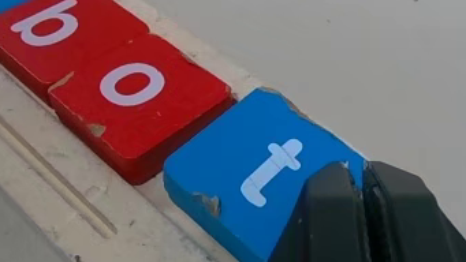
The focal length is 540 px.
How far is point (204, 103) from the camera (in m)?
0.123
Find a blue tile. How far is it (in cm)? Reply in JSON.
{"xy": [252, 160], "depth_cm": 10.9}
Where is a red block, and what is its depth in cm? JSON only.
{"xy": [140, 98], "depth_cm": 12.2}
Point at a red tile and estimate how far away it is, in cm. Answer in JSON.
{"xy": [55, 33], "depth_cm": 13.4}
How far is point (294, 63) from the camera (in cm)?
14.4
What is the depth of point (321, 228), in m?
0.074
